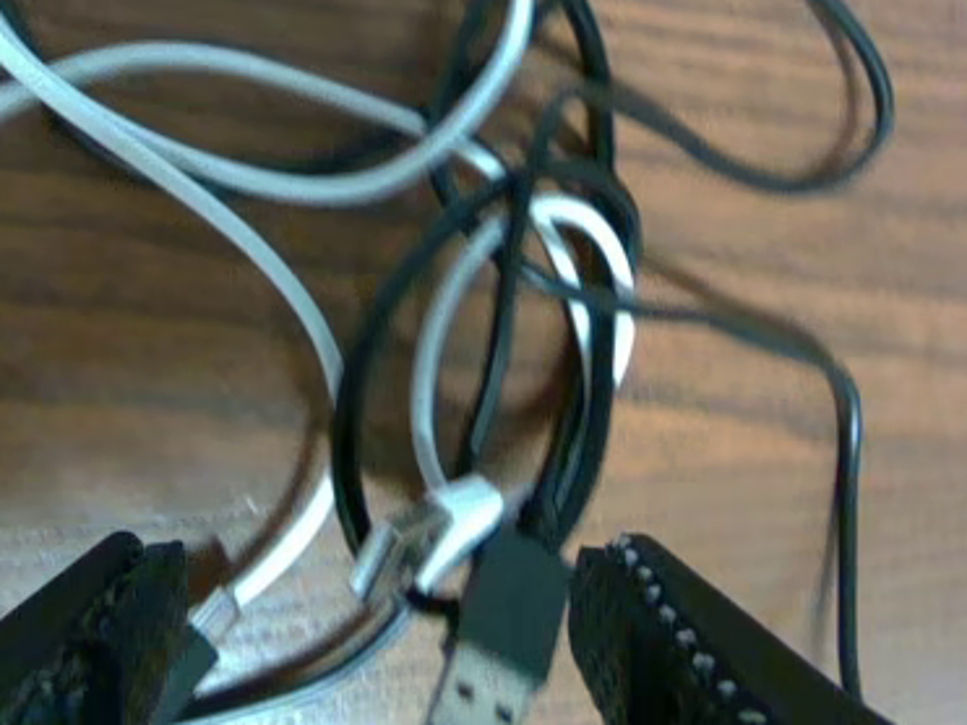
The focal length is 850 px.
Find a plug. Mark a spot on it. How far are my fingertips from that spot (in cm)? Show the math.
Where the fingertips would meet: pixel (372, 585), depth ≈ 9.5 cm
Plug: pixel (499, 653), depth ≈ 11.8 cm
Ahead = object depth - fingertip depth = 11.8 - 9.5 = 2.3 cm
Right of the fingertips ≈ 1.7 cm
Down from the fingertips ≈ 1.7 cm
Total distance = √(ahead² + right² + down²) = √(2.3² + 1.7² + 1.7²) = 3.3 cm
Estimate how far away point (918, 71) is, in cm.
18.8
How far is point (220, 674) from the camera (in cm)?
13.9
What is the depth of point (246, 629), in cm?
14.1
